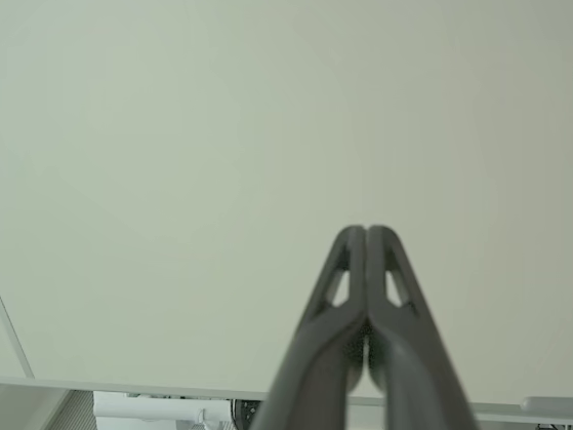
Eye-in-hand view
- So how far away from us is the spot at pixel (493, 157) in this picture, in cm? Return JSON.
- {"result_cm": 70.4}
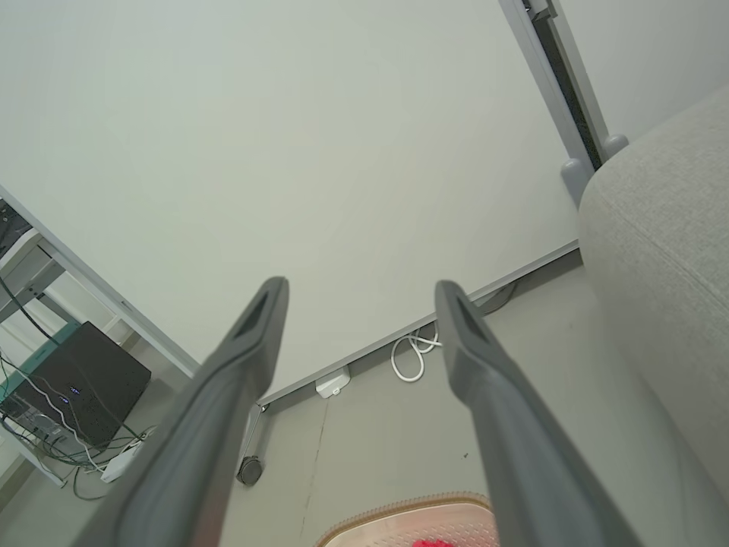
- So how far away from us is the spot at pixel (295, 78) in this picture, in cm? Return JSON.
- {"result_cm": 61.8}
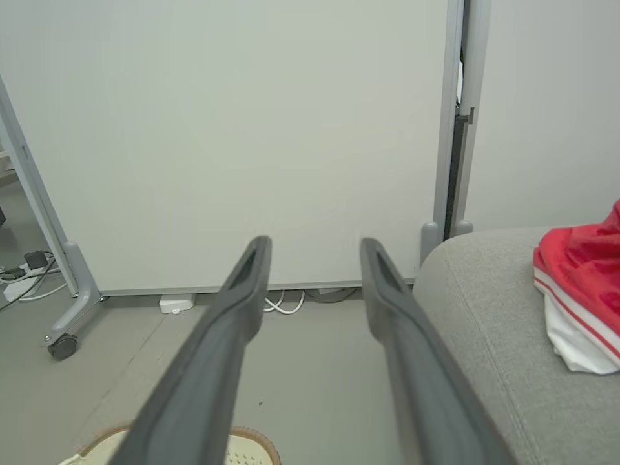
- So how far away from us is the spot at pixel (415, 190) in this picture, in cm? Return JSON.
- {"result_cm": 72.7}
